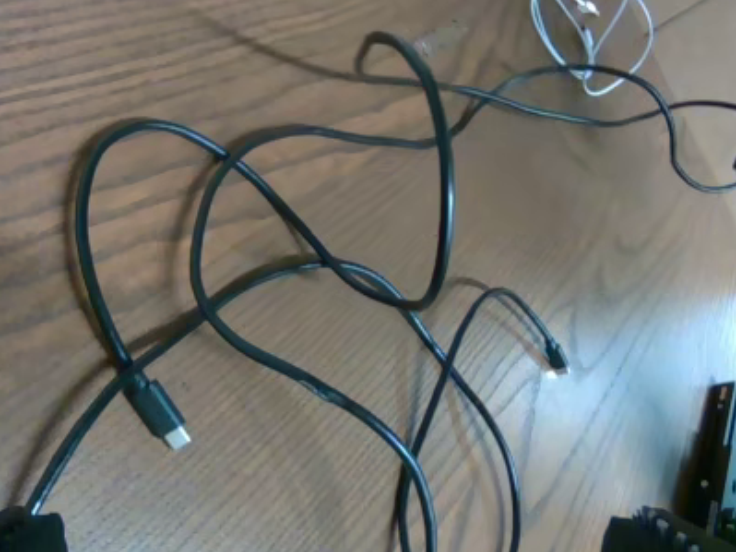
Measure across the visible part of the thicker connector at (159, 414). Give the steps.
Physical size ≈ 2.9 cm
Opposite edges: (139, 384), (181, 447)
Size in the image = √((181 − 139)² + (447 − 384)²) = 76 px
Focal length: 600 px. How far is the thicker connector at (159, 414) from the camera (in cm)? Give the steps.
Depth = focal length × physical size ÷ size in the image = 600 × 2.9 ÷ 76 = 22.9 cm
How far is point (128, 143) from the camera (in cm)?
25.1
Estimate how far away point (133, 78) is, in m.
0.260
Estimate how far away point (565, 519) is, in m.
0.384
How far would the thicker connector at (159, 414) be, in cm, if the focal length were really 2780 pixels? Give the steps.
Depth = focal length × physical size ÷ size in the image = 2780 × 2.9 ÷ 76 = 106.1 cm
